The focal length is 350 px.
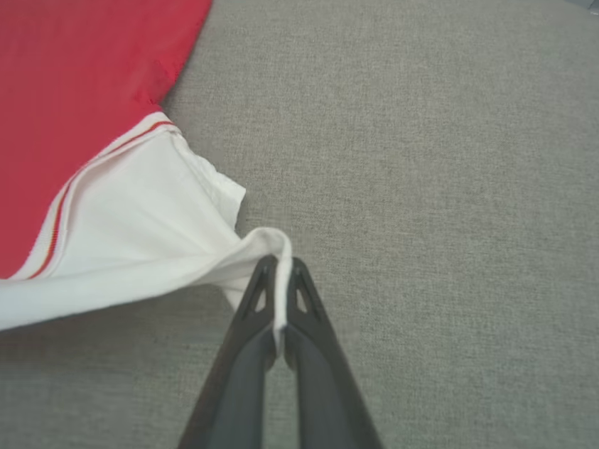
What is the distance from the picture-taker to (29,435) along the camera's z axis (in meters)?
0.141

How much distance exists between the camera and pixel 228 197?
0.177m

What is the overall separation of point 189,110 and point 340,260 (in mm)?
138

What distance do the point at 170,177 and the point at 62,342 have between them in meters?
0.096

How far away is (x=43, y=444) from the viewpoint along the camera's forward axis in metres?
0.140

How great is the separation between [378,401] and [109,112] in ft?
0.725

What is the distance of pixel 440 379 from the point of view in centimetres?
16.2

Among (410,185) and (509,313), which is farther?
(410,185)

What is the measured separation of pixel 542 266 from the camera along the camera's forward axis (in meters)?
0.189

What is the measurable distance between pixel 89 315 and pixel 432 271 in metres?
0.174

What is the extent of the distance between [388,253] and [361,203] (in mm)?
31

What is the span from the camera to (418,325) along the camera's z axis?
0.561 ft

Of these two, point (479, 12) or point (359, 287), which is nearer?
point (359, 287)

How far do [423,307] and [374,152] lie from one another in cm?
9.4

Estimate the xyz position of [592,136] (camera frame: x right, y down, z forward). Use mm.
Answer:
(187, -56, 234)

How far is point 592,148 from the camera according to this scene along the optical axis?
9.02 inches

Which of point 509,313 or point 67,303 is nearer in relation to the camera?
point 67,303

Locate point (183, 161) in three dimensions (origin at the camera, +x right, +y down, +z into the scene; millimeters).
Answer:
(-57, -31, 170)

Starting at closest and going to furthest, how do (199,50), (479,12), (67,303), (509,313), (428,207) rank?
(67,303) → (509,313) → (428,207) → (199,50) → (479,12)

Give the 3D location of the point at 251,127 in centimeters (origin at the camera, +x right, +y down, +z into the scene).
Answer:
(-3.0, -6.1, 21.9)

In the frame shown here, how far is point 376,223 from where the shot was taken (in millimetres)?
193

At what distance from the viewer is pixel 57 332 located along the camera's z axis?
0.522 ft

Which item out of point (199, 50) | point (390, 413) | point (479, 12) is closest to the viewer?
point (390, 413)
